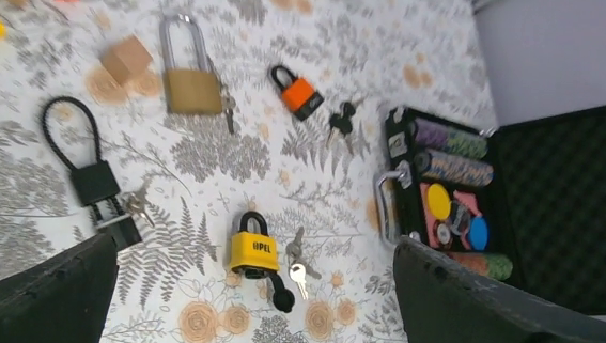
What's the depth to pixel (75, 89)? I need it in inches. Round it. Return JSON. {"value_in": 16}
Order pixel (68, 135) and pixel (20, 308) by distance to the camera: which is closest? Return JSON. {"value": "pixel (20, 308)"}
quick check: pixel (505, 295) or pixel (66, 159) closer to cam? Return JSON. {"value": "pixel (505, 295)"}
How far is it from pixel (505, 295) over to pixel (475, 256)? I need it in inches. Round it. Return JSON. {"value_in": 23}
If I'm looking through this camera, how far away is pixel (317, 89)? I need it in inches. Round it. Return JSON. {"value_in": 24}
Work out how far pixel (475, 256) is from the camera's viewpoint. I need it in inches. Round it. Return JSON. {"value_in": 26}
Distance, pixel (68, 135) to pixel (20, 308)? I need it in inches. Round it. Return JSON. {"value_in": 13}
